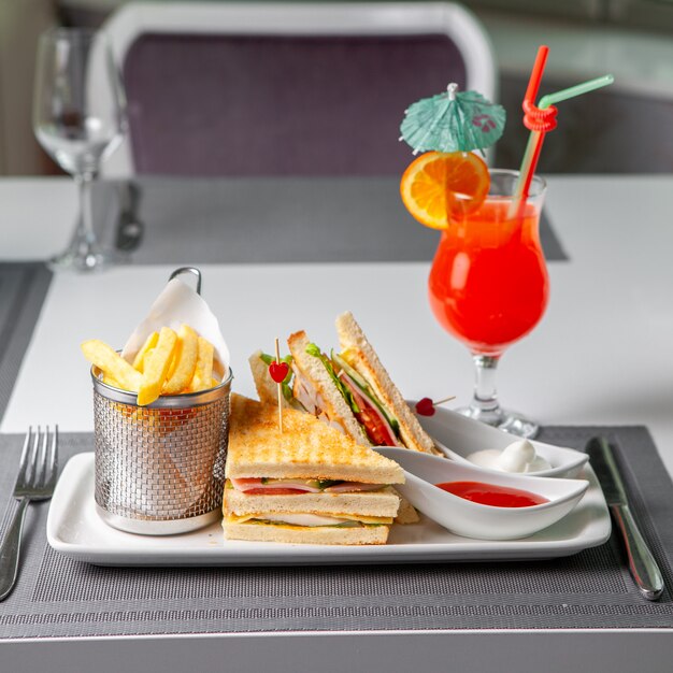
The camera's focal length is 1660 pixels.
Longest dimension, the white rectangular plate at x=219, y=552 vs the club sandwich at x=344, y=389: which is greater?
The bigger one is the white rectangular plate.
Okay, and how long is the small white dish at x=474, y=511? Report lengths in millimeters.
Approximately 123 mm.
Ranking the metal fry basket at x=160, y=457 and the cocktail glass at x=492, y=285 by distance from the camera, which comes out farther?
Farther: the cocktail glass
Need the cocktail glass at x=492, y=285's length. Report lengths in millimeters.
Maybe 185 mm.
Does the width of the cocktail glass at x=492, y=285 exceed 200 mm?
no
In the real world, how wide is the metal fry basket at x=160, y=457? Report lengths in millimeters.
Best guess: 78 mm.
